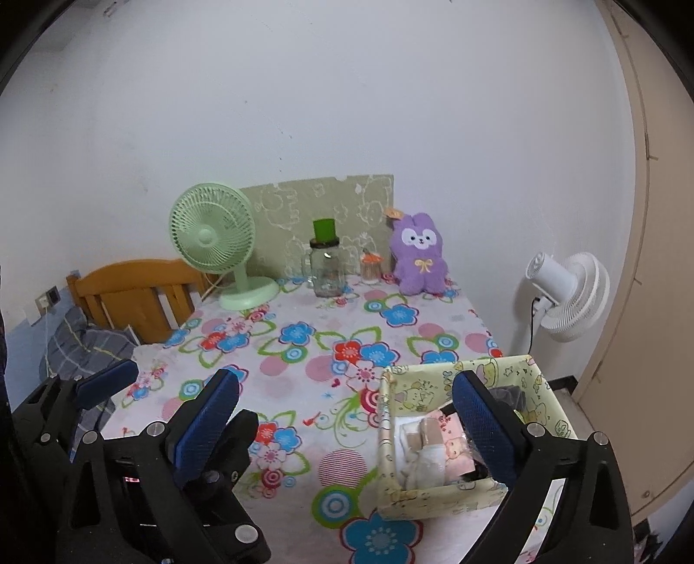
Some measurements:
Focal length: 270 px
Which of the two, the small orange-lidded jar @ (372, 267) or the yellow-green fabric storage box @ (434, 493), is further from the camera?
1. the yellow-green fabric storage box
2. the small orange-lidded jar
2
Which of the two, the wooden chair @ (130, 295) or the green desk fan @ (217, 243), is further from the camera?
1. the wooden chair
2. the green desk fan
1
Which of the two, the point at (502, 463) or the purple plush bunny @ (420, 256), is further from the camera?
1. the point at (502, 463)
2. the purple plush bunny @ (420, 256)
2
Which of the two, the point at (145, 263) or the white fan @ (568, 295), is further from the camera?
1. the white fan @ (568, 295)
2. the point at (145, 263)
2
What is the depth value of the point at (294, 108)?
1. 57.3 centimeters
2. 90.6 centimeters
1
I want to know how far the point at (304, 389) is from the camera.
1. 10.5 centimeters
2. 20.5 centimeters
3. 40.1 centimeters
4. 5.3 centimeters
3
